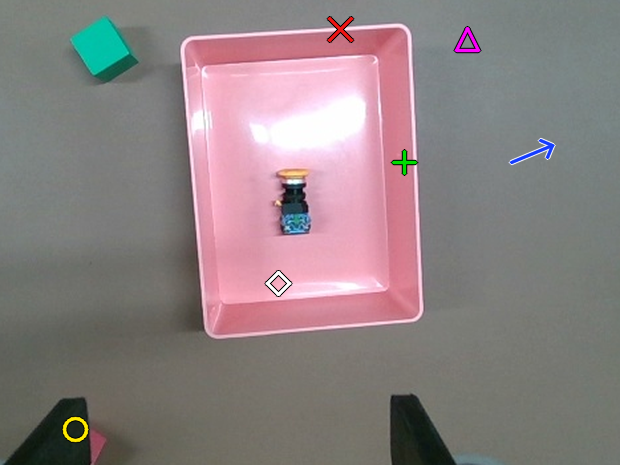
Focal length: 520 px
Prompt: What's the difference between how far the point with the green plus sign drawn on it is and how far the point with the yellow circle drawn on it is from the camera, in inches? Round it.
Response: 17 inches behind.

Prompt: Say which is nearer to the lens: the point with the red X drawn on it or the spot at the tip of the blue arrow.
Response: Looks like the point with the red X drawn on it.

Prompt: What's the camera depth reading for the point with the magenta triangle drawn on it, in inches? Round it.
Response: Its depth is about 25 inches.

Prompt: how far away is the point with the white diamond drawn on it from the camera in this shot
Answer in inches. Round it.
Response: I'd say 26 inches.

